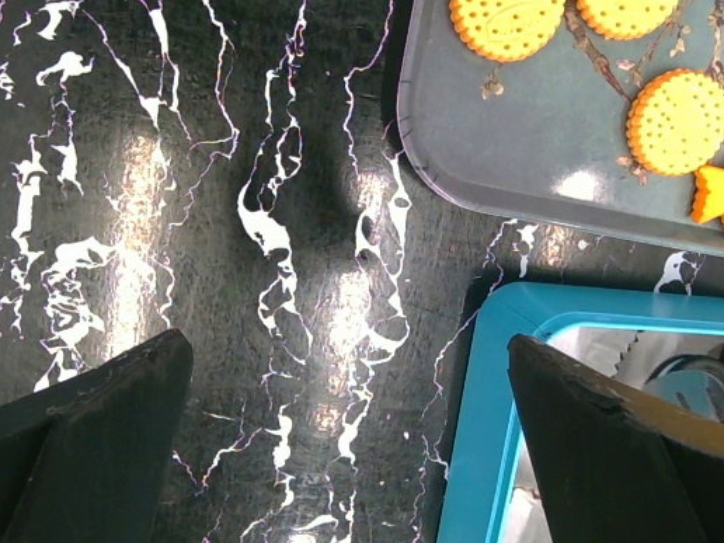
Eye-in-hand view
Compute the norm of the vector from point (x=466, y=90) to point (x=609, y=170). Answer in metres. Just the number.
0.08
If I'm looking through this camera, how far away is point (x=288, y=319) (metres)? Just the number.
0.26
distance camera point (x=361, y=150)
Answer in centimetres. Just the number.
25
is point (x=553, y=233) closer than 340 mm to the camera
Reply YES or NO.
YES
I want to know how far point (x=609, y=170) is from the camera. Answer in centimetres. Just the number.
26
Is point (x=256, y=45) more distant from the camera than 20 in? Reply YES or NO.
NO
